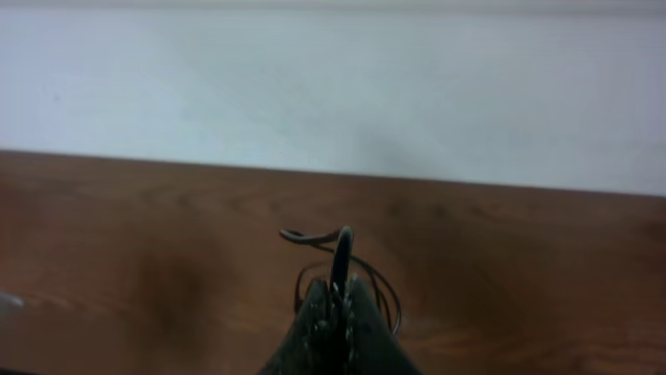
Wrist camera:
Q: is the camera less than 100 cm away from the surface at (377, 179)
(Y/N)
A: Y
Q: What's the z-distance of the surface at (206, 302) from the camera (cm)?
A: about 57.2 cm
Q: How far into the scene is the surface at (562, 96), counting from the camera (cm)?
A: about 55.0 cm
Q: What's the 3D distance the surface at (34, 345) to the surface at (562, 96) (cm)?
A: about 94.4 cm
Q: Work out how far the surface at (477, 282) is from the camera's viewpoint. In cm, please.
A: about 58.3 cm
